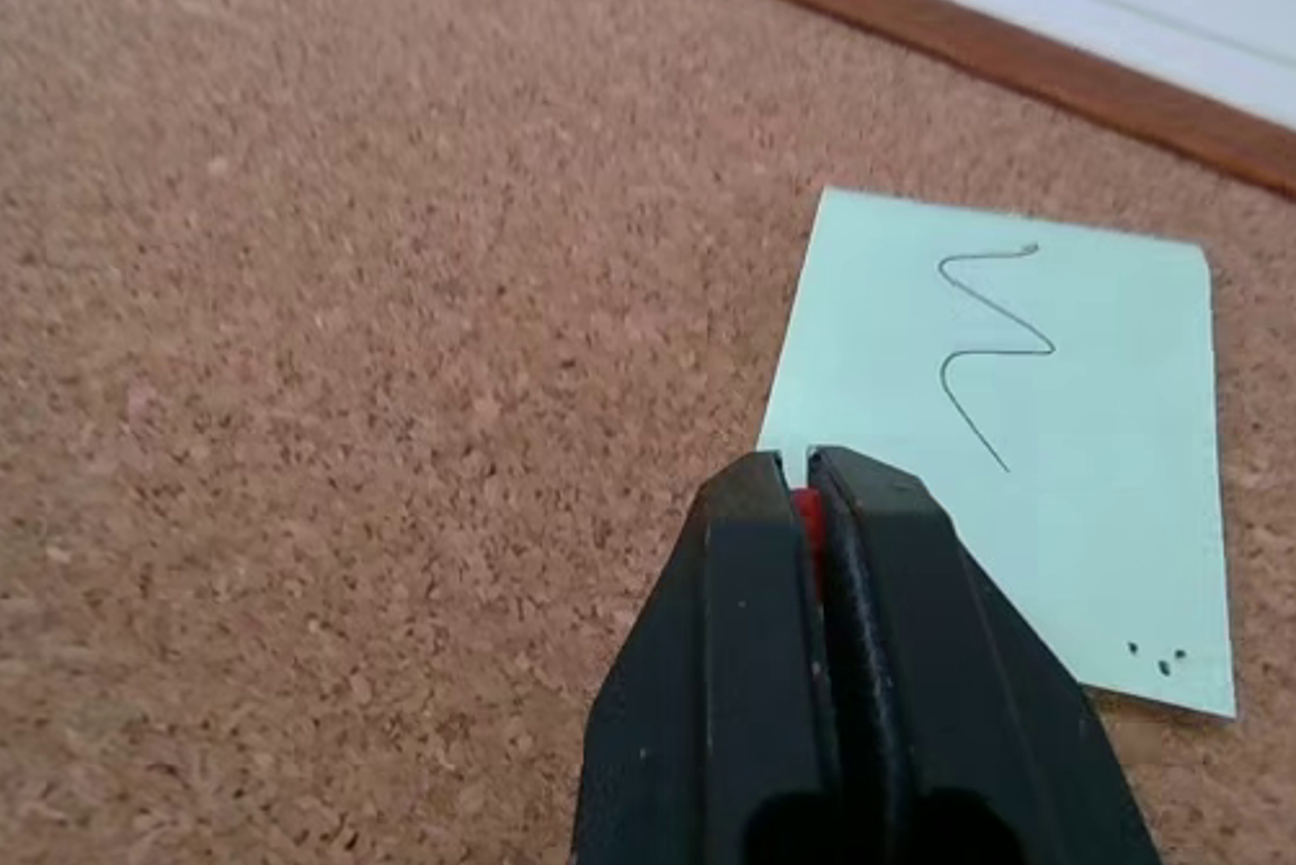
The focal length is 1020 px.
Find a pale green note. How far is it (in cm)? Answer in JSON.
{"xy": [1013, 360], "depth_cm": 12.4}
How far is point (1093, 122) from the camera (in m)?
0.17
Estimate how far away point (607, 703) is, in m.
0.07
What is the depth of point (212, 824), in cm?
8.9
